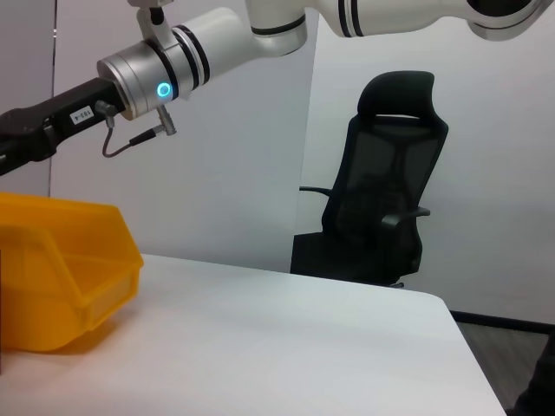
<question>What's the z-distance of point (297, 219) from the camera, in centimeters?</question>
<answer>277.0cm</answer>
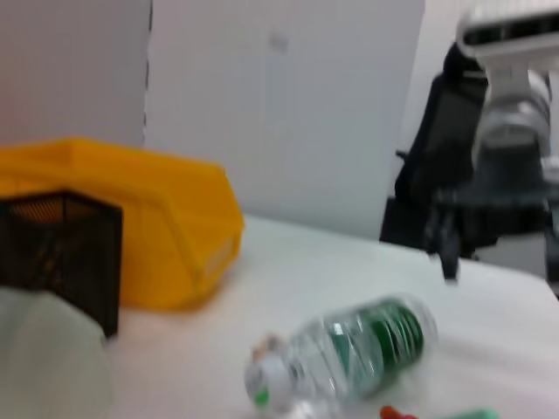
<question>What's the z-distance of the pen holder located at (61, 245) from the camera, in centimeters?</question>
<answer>37.6cm</answer>
